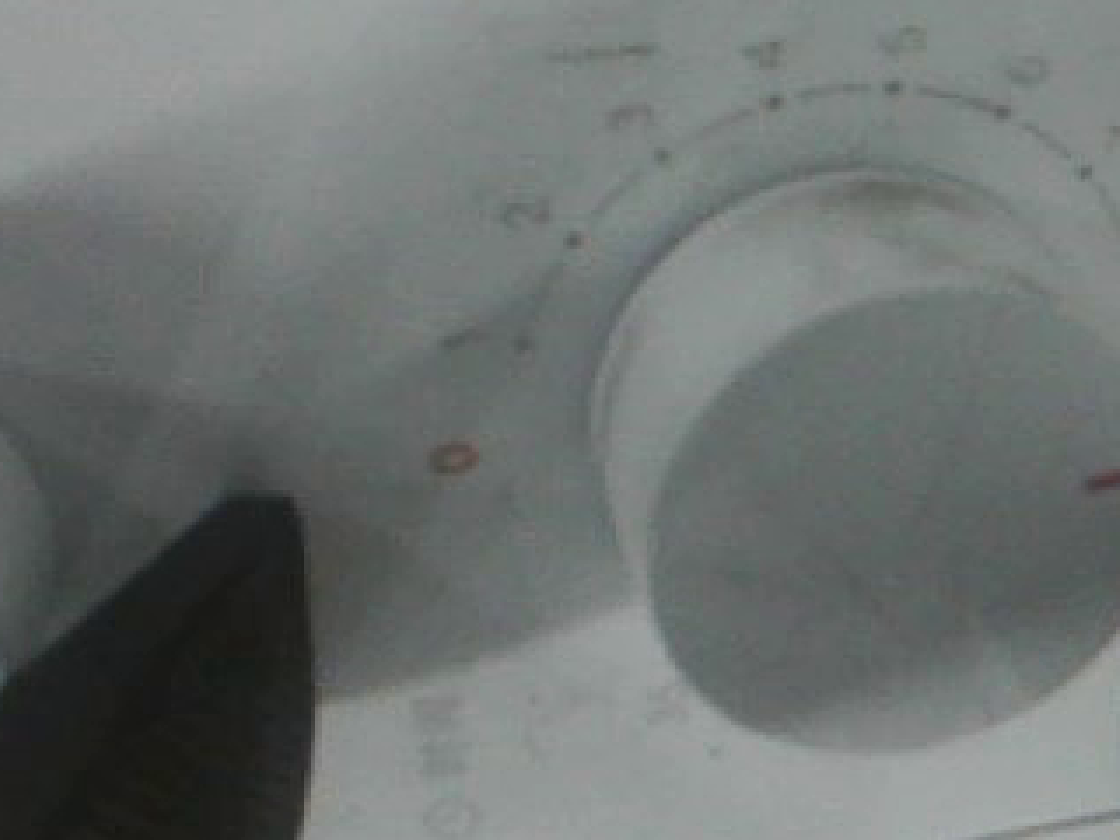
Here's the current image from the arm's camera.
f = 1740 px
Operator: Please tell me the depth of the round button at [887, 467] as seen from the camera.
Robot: 11.1cm
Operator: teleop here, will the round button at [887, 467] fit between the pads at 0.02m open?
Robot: no
